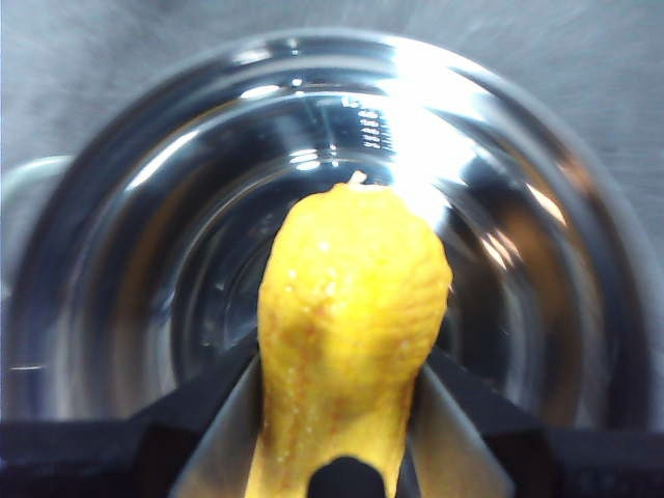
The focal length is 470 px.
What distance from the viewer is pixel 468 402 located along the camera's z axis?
0.267ft

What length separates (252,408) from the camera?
85mm

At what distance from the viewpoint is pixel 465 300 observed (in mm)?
236

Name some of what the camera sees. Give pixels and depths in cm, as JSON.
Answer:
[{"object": "bowl", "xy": [145, 249], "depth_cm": 21.7}]

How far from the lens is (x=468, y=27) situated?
13.28 inches

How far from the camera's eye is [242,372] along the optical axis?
9.5 cm

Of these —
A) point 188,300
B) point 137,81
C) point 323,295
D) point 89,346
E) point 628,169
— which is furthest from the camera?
point 137,81

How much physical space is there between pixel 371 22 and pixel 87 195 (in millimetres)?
244

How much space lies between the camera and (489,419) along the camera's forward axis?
0.247 feet

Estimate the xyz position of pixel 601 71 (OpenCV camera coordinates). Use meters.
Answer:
(0.175, -0.119, 0.315)

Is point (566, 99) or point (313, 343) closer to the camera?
point (313, 343)

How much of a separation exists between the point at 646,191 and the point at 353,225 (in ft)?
0.896

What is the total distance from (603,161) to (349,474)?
0.933 feet

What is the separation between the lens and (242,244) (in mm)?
250

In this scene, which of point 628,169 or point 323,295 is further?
point 628,169

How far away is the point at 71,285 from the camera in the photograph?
0.627ft

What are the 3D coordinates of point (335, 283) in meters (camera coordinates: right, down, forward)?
(-0.001, 0.007, 0.088)

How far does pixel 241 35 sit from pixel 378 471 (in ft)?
1.125
